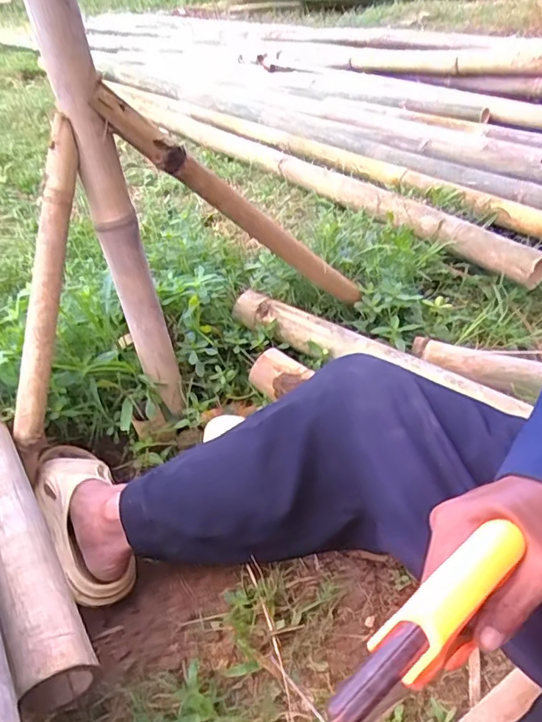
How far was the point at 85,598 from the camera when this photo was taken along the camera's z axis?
66.8 centimetres

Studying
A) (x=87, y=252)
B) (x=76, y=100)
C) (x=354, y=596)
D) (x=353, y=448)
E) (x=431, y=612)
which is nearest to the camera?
(x=431, y=612)

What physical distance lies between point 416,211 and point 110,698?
1.030 meters

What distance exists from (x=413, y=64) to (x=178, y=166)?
1.439 metres

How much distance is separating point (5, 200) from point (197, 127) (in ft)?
2.073

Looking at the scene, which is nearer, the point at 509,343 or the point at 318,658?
the point at 318,658

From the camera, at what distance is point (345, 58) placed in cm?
191.2

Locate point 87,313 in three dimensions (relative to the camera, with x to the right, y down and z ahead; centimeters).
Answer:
(-31.7, -8.2, 91.6)

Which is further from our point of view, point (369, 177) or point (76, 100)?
point (369, 177)

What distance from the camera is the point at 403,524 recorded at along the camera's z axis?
51.5 cm

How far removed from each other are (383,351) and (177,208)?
0.713 metres

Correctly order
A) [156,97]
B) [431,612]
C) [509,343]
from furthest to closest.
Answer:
[156,97] → [509,343] → [431,612]

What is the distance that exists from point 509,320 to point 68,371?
809mm

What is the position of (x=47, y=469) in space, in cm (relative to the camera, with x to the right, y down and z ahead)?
(-32.5, 15.9, 77.2)

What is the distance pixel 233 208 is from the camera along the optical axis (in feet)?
2.524

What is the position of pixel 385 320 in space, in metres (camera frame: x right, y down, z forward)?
(0.207, -0.074, 0.963)

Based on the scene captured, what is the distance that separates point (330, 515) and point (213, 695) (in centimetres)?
24.2

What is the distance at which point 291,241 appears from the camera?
2.777 feet

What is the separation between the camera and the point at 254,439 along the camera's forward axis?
1.957ft

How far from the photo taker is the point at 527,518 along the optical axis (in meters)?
0.311

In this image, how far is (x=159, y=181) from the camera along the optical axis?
151.2 cm

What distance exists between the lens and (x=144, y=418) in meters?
0.833

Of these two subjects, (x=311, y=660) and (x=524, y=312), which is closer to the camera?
(x=311, y=660)
